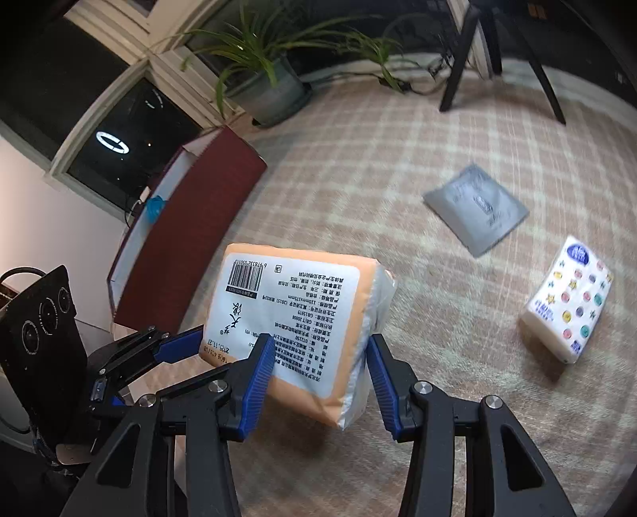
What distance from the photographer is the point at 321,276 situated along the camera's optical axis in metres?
0.117

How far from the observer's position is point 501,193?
0.527 feet

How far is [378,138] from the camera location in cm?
26.1

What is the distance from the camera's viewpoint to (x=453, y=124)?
0.705ft

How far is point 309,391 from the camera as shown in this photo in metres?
0.106

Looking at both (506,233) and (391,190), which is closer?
(506,233)

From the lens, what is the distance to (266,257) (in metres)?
0.136

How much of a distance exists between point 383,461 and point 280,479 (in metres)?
0.098

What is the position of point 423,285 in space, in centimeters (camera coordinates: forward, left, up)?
(17.6, -7.9, -0.7)

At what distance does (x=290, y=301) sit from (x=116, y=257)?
16.88 inches

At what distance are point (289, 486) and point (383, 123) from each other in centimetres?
41.6

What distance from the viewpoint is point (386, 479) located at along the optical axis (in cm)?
12.9

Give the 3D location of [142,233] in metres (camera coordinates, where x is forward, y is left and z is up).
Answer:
(0.375, 0.337, 0.081)

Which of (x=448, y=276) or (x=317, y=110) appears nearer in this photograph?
(x=448, y=276)

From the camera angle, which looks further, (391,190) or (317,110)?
(317,110)

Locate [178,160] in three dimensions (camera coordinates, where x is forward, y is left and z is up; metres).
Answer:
(0.384, 0.276, 0.226)

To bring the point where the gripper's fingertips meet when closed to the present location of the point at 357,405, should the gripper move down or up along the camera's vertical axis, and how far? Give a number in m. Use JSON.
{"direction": "down", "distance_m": 0.028}

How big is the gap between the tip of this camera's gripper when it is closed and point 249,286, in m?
0.052

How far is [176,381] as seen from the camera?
10.95 inches

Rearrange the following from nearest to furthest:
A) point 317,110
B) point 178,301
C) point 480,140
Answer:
point 480,140
point 178,301
point 317,110

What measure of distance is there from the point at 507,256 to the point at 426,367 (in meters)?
0.105

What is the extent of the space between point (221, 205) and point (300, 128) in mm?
189

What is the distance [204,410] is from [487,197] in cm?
23.2

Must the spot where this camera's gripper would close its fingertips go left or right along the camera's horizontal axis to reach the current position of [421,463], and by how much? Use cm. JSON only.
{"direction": "right", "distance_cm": 2.4}

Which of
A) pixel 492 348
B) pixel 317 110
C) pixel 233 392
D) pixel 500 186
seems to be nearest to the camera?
pixel 233 392

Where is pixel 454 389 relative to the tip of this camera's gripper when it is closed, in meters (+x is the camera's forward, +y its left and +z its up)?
(0.007, -0.091, -0.040)

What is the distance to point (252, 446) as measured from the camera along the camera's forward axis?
0.190m
